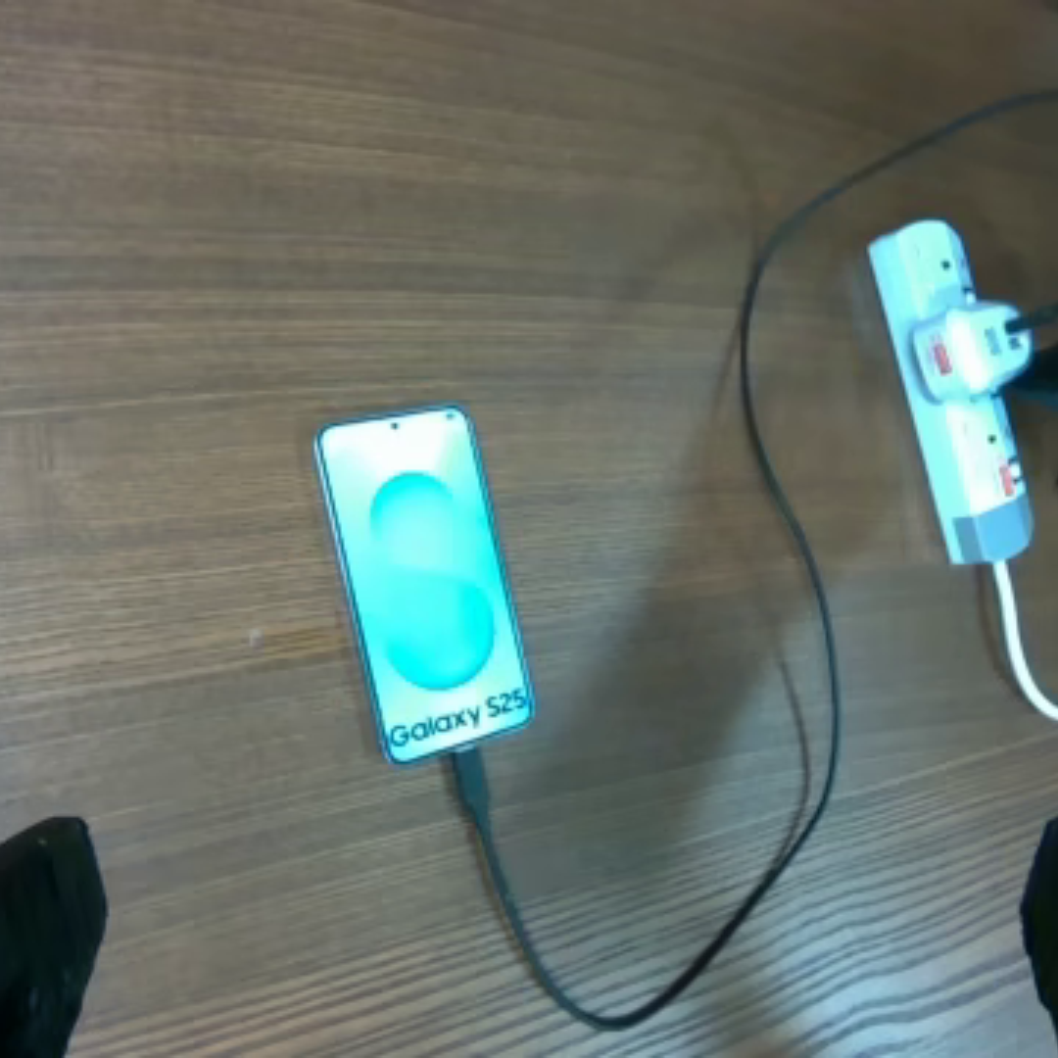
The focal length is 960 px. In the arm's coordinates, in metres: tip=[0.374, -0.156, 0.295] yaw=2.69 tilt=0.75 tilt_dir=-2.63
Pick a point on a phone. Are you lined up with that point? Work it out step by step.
Phone: pixel (398, 459)
Spot straight below the gripper: (190, 714)
Error right in the picture ≈ 0.078 m
Error up in the picture ≈ 0.108 m
Picture right, in the arm's axes = (cos(yaw), sin(yaw)) = (cos(2.69), sin(2.69)) = (-0.900, 0.436)
Picture up, in the arm's axes = (-sin(yaw), cos(yaw)) = (-0.436, -0.900)
Move = error right × picture right + error up × picture up = 0.078 × (-0.900, 0.436) + 0.108 × (-0.436, -0.900) = (-0.117, -0.063) m
New position = tip + move = (0.374, -0.156) + (-0.117, -0.063) = (0.257, -0.219) m
Distance to move = √((-0.117)² + (-0.063)²) = 0.133 m
Lined up (within 0.02 m)? 0.133 ≥ 0.02, so no
